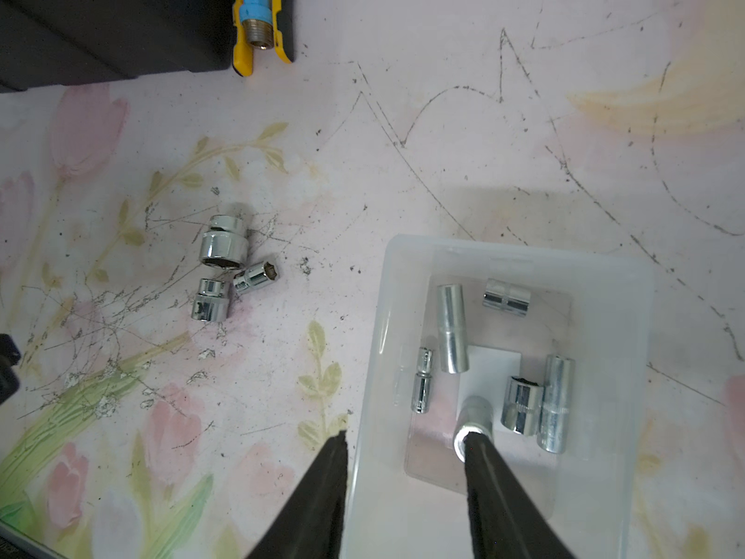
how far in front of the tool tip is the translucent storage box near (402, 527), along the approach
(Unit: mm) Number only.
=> 52
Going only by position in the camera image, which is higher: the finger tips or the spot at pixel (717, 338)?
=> the spot at pixel (717, 338)
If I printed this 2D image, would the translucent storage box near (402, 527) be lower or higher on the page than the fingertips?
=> lower
